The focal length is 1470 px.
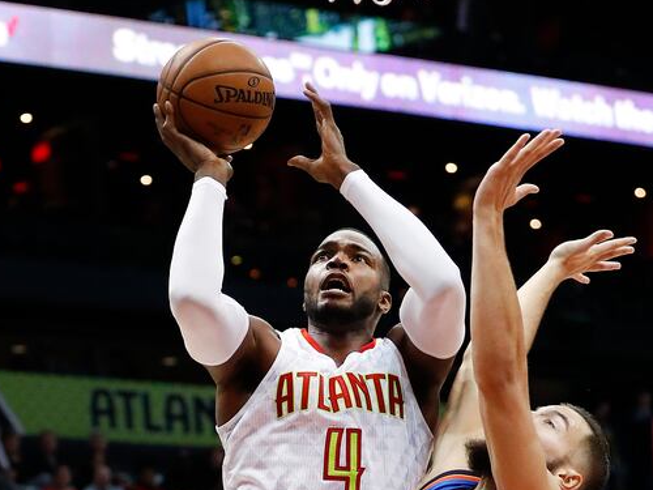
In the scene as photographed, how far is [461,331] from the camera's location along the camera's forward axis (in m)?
4.15

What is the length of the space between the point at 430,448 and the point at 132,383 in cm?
962

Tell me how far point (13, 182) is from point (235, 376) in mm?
11874

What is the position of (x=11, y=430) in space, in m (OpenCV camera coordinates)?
(-2.72, 1.60, 12.66)

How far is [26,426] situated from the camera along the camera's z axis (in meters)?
12.9

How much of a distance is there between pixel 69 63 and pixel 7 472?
389 centimetres

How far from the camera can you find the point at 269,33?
13870 mm

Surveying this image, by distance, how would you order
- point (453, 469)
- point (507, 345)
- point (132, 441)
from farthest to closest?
point (132, 441)
point (453, 469)
point (507, 345)

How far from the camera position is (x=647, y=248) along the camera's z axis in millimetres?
20320

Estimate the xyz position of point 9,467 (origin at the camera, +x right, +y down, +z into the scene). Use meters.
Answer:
(-2.53, 1.77, 11.70)

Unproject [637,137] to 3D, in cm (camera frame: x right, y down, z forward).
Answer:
(327, -112, 1537)

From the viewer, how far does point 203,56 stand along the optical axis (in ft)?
14.1

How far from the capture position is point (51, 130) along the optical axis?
649 inches

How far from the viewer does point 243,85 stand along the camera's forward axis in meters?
4.25

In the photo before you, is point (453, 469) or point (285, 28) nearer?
point (453, 469)

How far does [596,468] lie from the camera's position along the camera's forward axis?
3881 mm

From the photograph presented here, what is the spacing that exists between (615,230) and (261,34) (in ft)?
23.9

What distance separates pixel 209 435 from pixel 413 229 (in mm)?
10085

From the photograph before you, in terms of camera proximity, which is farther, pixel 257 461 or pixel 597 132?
pixel 597 132

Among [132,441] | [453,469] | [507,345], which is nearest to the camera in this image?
[507,345]

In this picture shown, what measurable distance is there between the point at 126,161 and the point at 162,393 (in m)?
3.79

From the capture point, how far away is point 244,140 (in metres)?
4.20

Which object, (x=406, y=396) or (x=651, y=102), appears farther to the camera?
(x=651, y=102)
